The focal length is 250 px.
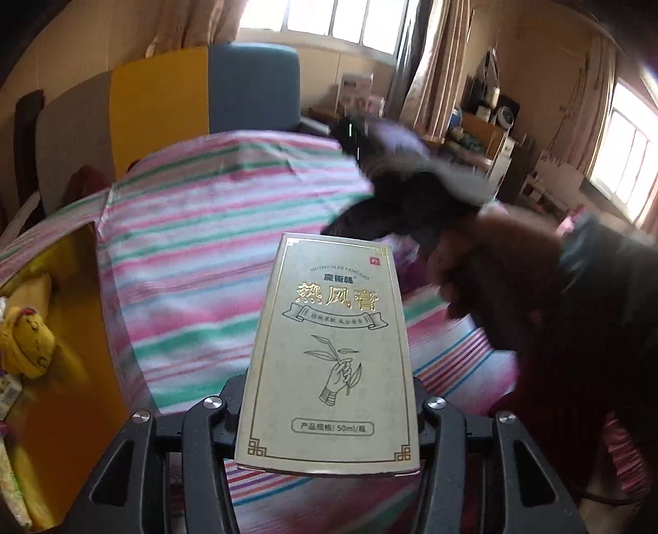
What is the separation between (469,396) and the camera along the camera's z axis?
172mm

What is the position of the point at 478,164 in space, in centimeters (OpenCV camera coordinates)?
(107.3, -84.4, 136.2)

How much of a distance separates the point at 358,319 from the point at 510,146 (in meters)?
2.414

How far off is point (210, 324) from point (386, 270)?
0.487ft

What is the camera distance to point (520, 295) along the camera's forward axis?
0.376 feet

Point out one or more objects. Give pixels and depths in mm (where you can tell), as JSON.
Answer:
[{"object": "open yellow-lined box", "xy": [62, 370]}, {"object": "striped tablecloth", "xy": [198, 230], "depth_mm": 277}, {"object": "yellow plush toy", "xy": [25, 337]}]

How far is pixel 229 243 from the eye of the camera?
26.9cm

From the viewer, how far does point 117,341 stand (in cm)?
15.7

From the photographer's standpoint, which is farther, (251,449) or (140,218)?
(140,218)

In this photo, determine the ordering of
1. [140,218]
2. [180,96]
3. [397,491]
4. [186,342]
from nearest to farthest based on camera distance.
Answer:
[397,491] < [186,342] < [140,218] < [180,96]

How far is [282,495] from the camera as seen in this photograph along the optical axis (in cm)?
11.1

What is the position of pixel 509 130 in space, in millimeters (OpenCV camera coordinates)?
(1702, -1431, 1513)

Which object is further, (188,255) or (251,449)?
(188,255)

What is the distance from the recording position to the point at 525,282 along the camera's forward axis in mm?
111

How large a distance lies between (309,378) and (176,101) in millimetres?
972

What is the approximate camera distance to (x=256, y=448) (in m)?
0.063

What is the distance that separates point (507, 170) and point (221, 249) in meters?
2.540

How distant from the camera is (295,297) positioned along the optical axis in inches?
3.94
